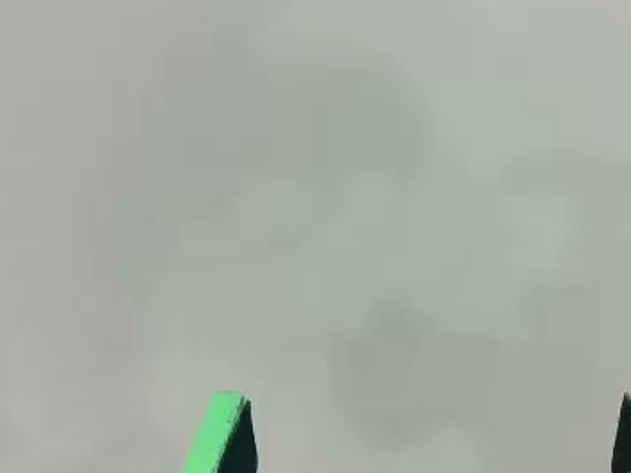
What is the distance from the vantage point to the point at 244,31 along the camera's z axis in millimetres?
272

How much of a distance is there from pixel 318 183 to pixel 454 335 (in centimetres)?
8.4

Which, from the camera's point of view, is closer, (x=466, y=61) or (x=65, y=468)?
(x=65, y=468)

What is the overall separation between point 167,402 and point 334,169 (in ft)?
0.384

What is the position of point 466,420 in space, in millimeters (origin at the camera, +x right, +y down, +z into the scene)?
(61, 76, 255)

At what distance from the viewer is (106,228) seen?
10.28 inches

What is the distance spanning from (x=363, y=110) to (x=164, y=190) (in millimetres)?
89

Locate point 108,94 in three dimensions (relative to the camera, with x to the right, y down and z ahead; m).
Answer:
(-0.091, -0.061, 0.268)

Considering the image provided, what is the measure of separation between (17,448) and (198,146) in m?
0.151

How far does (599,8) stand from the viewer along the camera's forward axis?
0.915 feet

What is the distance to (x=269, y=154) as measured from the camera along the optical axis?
0.873 ft

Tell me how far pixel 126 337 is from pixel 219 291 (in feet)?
0.143

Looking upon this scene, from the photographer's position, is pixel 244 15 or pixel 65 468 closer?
pixel 65 468

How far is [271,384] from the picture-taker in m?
0.255

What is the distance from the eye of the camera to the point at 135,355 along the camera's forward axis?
255 mm

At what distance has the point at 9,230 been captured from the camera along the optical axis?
0.260m

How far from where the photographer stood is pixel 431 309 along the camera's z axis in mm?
260

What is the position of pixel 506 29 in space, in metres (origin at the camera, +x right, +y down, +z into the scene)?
(0.085, -0.095, 0.276)

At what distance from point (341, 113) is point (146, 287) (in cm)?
10.8

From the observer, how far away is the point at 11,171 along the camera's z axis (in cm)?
26.3
